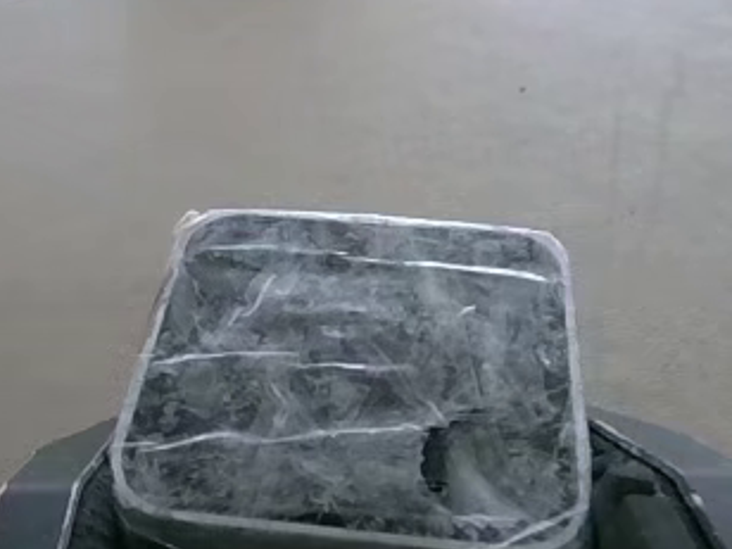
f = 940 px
Prompt: How much more remote from the camera is point (657, 3) than point (8, 255) in m? Return JSON.
Response: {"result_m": 0.057}

Prompt: What's the 3D distance point (400, 293) to point (8, 255) in m? Return JSON.
Response: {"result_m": 0.067}

Prompt: For my depth test, please say which of point (481, 29) and point (533, 286) is the farther object. Return JSON.
Response: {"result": "point (481, 29)"}

Prompt: Check if point (400, 293) is closer to camera than point (17, 41). Return JSON.
Response: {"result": true}

Prompt: Give me the depth of point (417, 322). Answer in m. Return JSON.
Response: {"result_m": 0.090}

Prompt: I need the actual distance from point (417, 322) to point (533, 286), not the on-screen one. Answer in m. Return JSON.
Response: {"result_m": 0.013}

